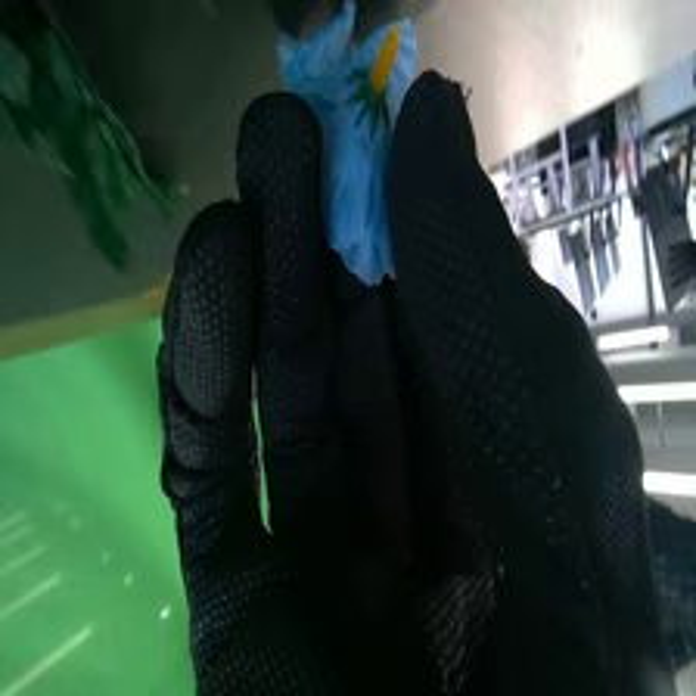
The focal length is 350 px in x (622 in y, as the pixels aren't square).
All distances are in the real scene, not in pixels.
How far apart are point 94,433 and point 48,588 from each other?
26.1 centimetres

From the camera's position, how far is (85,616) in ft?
3.410

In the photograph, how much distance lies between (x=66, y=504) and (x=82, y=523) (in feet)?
0.175

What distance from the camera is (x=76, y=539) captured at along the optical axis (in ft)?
3.411

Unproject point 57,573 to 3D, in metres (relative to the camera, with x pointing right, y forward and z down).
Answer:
(-0.844, 0.999, 0.368)

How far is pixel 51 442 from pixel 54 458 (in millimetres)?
27

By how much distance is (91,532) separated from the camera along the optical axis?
1.070 metres

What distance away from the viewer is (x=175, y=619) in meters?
1.253

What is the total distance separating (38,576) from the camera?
0.966 metres

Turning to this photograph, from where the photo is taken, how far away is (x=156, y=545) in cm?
122.2

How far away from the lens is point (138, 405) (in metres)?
1.198

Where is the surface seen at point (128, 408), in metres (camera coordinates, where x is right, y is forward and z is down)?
(-0.749, 1.173, 0.119)

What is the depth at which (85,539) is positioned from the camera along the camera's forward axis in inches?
41.60

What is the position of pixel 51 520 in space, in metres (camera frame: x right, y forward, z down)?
(-0.862, 0.999, 0.282)

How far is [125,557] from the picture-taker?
44.90 inches
